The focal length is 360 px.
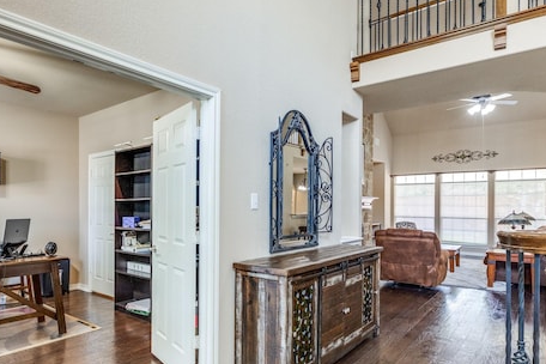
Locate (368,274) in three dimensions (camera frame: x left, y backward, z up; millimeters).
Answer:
(-899, -3445, -887)

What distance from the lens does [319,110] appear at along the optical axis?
3.69 meters

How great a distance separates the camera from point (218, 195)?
2.45 metres

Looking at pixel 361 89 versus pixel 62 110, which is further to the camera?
pixel 62 110

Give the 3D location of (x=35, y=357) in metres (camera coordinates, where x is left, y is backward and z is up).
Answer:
(2.02, -2.90, -1.49)

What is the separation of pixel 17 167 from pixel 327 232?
4490 millimetres

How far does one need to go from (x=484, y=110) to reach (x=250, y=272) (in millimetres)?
6345

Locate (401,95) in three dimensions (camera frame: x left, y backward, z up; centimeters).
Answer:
(-158, -463, 106)

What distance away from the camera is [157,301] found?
294cm

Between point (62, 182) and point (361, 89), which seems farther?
point (62, 182)

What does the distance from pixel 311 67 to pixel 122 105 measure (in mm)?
2825

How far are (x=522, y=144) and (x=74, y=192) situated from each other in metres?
9.52

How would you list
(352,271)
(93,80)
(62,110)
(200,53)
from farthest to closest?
(62,110) > (93,80) > (352,271) > (200,53)

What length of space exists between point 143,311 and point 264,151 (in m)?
2.42

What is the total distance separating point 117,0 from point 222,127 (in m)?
0.95

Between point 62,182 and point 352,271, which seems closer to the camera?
point 352,271

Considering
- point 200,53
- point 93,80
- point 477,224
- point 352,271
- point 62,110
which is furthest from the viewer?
point 477,224

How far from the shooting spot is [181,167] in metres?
2.64

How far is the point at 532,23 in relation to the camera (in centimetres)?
335

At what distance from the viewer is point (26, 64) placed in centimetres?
355

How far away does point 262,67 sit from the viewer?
2971mm

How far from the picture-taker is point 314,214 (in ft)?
11.6

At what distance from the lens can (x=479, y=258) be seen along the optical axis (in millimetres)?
8761
